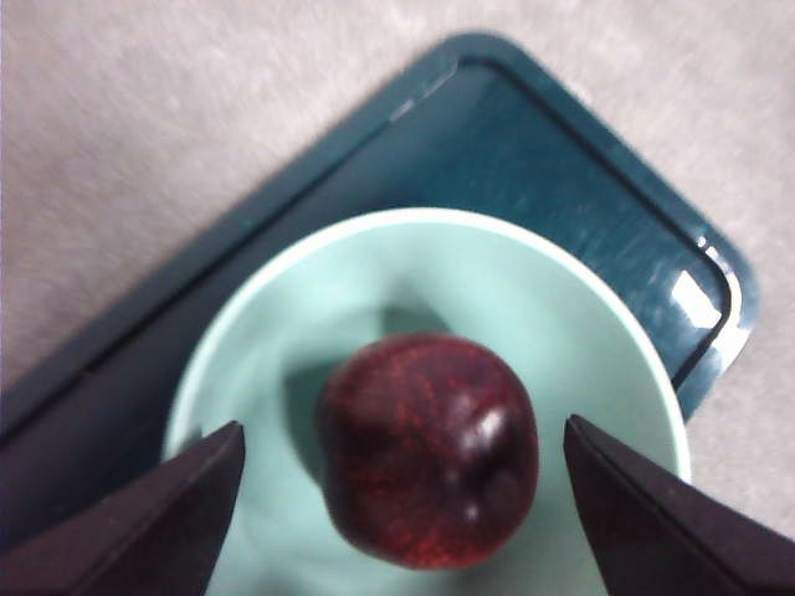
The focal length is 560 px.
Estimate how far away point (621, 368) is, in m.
0.150
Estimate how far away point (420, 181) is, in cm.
21.2
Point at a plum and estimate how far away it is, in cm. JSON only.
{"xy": [430, 451], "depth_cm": 12.0}
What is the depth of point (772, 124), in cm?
25.2
